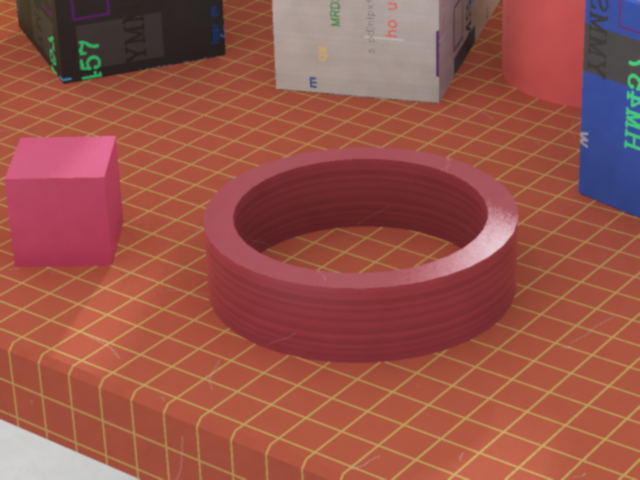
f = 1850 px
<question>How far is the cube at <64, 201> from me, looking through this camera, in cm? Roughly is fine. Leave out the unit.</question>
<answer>57</answer>
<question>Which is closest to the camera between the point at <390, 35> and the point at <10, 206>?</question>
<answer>point at <10, 206></answer>
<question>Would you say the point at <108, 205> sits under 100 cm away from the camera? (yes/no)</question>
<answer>yes</answer>
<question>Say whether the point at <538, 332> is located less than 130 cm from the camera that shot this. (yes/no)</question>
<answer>yes</answer>
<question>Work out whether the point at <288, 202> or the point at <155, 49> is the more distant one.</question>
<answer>point at <155, 49></answer>
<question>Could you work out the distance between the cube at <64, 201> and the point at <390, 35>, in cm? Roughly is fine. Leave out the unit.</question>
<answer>16</answer>
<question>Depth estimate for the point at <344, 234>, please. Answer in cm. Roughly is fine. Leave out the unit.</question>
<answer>59</answer>
